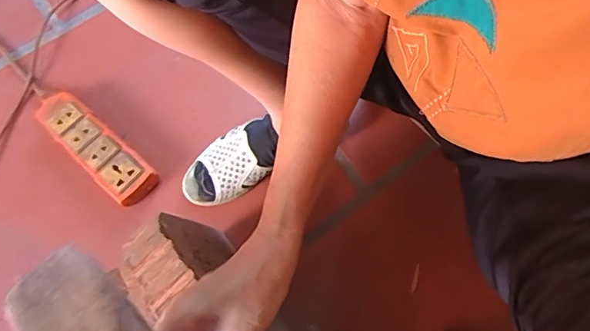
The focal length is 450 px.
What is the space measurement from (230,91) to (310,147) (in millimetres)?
414

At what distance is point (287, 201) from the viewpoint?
0.348 meters

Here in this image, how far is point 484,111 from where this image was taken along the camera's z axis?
308mm

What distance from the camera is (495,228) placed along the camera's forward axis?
35.6 centimetres

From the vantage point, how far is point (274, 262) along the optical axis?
333 mm

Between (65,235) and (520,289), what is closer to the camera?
(520,289)

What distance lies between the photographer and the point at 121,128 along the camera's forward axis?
0.711 m

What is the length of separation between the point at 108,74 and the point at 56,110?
9.0 centimetres

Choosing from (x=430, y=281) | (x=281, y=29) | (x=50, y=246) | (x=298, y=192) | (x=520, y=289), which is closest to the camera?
(x=520, y=289)

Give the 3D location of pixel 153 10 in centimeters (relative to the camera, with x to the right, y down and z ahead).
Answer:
(-10.9, -12.3, 36.8)

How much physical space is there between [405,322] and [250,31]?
1.376ft

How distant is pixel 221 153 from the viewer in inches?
25.47

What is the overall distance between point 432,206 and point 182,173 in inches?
14.01

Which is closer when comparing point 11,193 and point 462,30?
point 462,30

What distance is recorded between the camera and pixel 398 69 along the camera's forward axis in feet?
1.222

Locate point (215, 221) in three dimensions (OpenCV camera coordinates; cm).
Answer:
(-10.7, 7.7, 66.2)

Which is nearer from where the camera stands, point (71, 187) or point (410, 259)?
point (410, 259)

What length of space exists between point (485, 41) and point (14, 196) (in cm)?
67.5

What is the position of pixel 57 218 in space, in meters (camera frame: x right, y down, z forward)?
(-0.330, 0.072, 0.705)

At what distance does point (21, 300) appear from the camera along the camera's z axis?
0.294 m

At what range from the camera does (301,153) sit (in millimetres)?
354

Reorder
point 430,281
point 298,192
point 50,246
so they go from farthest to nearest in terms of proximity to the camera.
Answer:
1. point 50,246
2. point 430,281
3. point 298,192

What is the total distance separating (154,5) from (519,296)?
340 millimetres
